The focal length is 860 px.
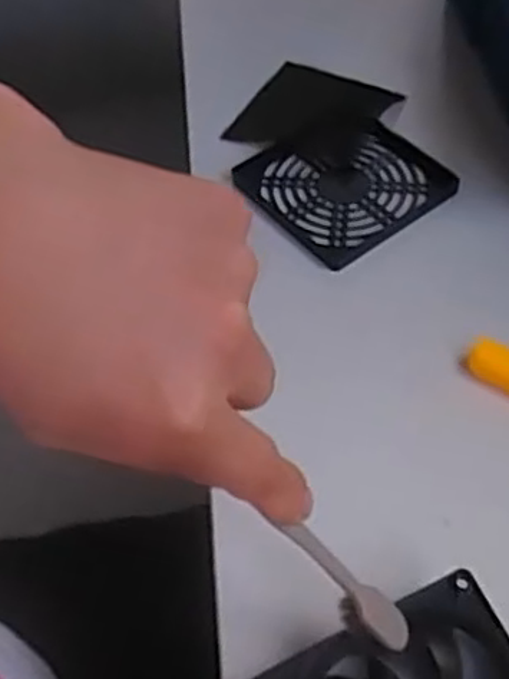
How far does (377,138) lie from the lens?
1.694 feet

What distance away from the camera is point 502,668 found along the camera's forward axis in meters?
0.322

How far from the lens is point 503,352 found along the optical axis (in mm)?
400

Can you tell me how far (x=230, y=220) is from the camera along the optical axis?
0.795 feet

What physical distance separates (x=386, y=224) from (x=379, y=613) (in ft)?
0.752

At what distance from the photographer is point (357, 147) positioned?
0.515 metres

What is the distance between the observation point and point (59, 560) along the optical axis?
0.691m

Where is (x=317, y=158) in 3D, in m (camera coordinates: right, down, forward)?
(0.038, -0.110, 0.514)

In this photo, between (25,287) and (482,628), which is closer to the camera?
(25,287)

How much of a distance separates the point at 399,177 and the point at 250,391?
0.911 ft

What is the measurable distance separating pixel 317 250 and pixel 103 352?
0.856 ft

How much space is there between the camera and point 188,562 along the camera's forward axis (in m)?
0.691

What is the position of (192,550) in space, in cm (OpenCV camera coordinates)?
(-4.4, 15.4, 69.3)

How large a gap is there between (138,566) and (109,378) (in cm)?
49.2

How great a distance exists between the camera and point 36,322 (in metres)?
0.224

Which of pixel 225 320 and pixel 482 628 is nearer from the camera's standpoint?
pixel 225 320

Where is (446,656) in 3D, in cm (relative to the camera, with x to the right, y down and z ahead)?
(7.3, 11.7, 34.2)

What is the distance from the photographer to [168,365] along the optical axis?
22.3 cm

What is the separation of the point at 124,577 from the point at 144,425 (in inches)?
19.30

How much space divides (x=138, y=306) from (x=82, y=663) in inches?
20.18
